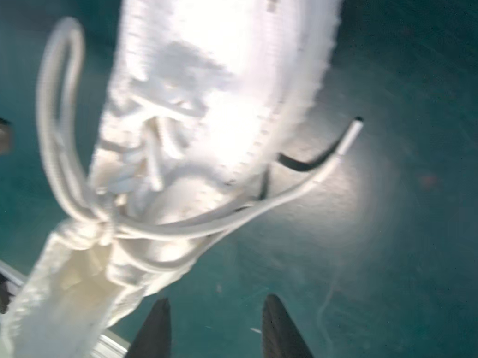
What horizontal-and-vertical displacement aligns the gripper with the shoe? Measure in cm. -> 0.9 to the right, 7.8 up
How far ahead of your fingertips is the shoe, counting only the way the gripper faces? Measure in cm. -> 6.1
